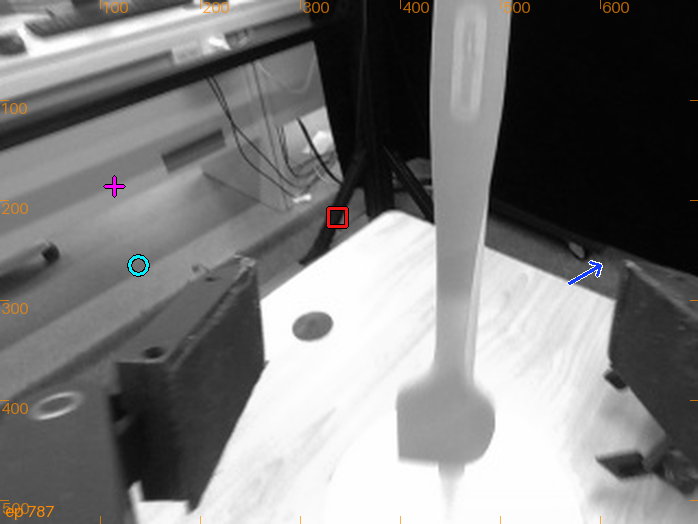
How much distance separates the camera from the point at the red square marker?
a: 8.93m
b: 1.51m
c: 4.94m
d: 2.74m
b
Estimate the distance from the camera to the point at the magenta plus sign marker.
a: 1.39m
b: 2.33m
a
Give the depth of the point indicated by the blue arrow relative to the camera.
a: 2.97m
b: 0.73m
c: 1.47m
c
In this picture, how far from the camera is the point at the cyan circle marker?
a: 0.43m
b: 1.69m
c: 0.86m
b
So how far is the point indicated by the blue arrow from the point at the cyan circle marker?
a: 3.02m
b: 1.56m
b
